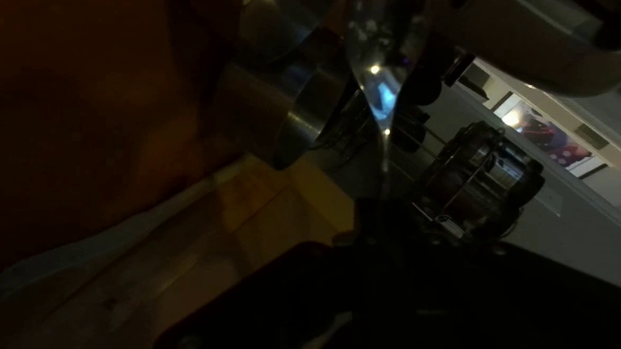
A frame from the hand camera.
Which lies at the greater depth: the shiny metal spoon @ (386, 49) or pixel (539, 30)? Pixel (539, 30)
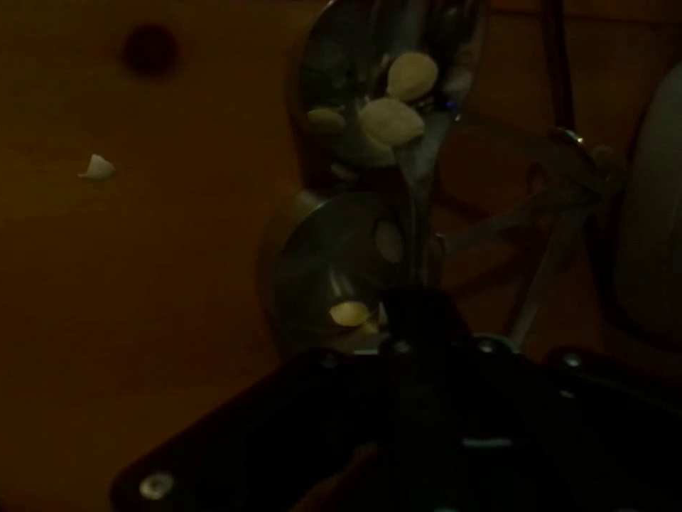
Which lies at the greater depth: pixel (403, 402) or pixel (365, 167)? Pixel (365, 167)
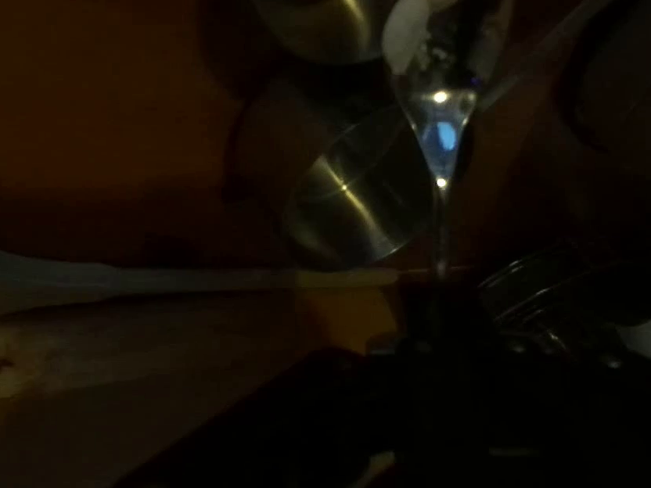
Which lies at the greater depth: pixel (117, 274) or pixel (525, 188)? Pixel (525, 188)
